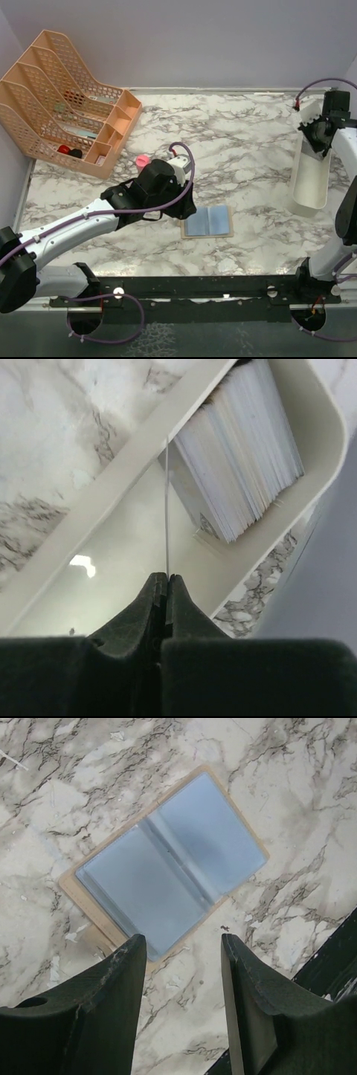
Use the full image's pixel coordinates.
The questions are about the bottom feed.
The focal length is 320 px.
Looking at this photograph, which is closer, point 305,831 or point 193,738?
point 193,738

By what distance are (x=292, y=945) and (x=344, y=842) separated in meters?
0.127

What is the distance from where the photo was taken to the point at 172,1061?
0.928 ft

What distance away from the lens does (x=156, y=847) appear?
0.258m

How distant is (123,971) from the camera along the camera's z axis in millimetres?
103

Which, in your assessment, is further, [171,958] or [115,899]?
[171,958]

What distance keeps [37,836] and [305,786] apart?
0.252 m

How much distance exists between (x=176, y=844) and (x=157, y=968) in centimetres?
10.5

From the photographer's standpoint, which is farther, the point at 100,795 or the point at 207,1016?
the point at 207,1016

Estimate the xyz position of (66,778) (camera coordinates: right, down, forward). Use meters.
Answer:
(-0.083, -0.088, 0.246)

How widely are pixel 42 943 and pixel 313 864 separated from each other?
262 millimetres

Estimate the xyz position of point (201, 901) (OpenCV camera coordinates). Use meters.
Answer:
(0.021, 0.004, 0.277)

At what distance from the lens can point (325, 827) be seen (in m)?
0.329

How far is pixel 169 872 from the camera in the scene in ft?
0.858

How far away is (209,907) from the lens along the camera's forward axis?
281 mm

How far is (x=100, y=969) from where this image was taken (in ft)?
0.332

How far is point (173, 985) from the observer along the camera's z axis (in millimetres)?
281
